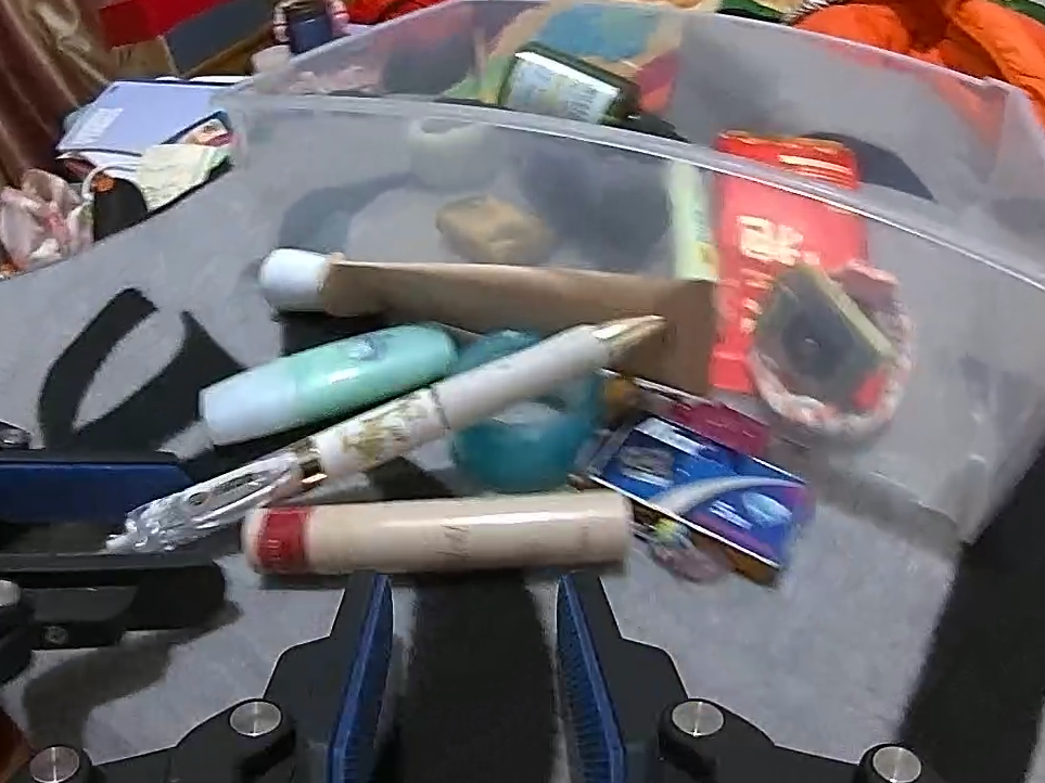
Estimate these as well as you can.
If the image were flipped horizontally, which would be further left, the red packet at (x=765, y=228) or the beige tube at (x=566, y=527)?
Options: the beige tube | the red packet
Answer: the red packet
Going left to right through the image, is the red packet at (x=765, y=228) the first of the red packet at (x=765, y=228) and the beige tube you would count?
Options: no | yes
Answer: no
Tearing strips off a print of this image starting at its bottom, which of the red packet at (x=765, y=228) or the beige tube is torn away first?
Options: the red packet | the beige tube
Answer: the beige tube
